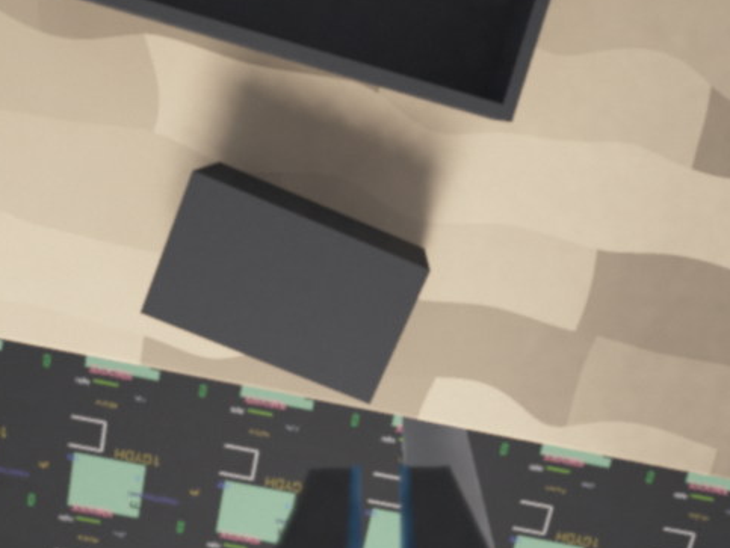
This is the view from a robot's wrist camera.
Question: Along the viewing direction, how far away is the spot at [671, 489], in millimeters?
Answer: 1246 mm

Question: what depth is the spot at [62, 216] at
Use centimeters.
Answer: 31.6 cm

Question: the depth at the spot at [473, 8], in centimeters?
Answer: 28.8 cm

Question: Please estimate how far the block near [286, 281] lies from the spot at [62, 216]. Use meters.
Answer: 0.113 m

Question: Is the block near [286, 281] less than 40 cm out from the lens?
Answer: Yes

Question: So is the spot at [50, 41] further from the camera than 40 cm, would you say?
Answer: No

